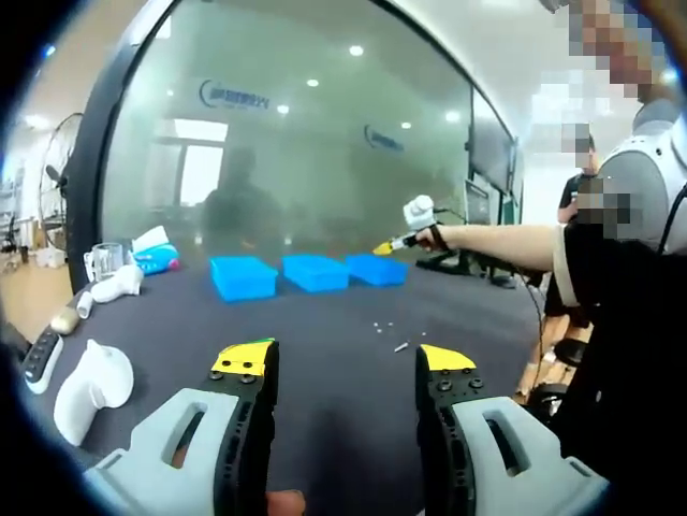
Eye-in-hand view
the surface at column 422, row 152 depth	107 cm
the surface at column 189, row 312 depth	30 cm
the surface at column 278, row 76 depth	59 cm
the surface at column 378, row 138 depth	89 cm
